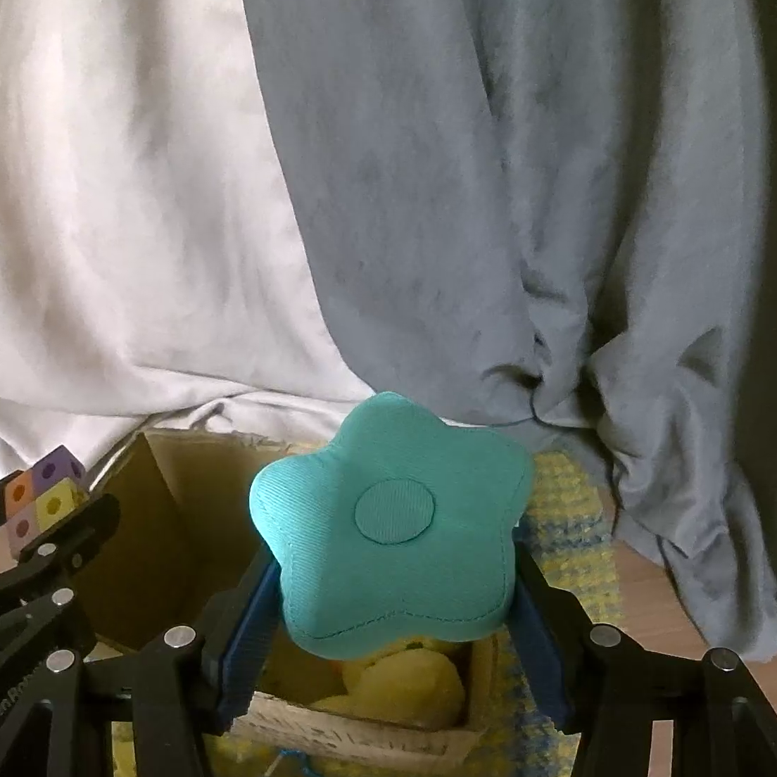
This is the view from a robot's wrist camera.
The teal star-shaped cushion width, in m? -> The span of the teal star-shaped cushion from edge to edge is 0.067 meters.
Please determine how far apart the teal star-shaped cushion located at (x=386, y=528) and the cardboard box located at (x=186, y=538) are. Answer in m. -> The Euclidean distance from the teal star-shaped cushion located at (x=386, y=528) to the cardboard box located at (x=186, y=538) measures 0.279 meters.
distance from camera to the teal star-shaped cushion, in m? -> The teal star-shaped cushion sits 0.104 meters from the camera.
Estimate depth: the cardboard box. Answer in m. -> Relative to the camera, the cardboard box sits at a depth of 0.321 meters.
